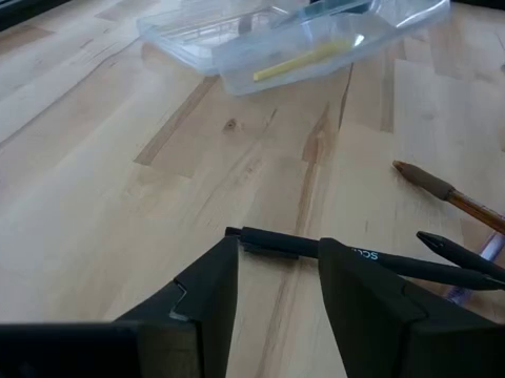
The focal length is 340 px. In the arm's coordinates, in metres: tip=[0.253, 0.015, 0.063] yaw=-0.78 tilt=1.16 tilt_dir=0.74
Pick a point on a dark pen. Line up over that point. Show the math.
Dark pen: at (424, 269)
Where the gripper would land: (253, 344)
Gap right in the picture ≈ 0.091 m
Gap up in the picture ≈ 0.038 m
Picture right, in the arm's axes = (cos(yaw), sin(yaw)) = (cos(-0.78), sin(-0.78)) = (0.711, -0.703)
Picture up, in the arm's axes = (-sin(yaw), cos(yaw)) = (0.703, 0.711)
Move = gap right · picture right + gap up · picture up = 0.091 · (0.711, -0.703) + 0.038 · (0.703, 0.711) = (0.091, -0.037) m
New position = tip + move = (0.253, 0.015) + (0.091, -0.037) = (0.344, -0.022) m
Distance to move = √(0.091² + (-0.037)²) = 0.098 m
Lined up before the move (within 0.02 m)? 0.098 ≥ 0.02, so no
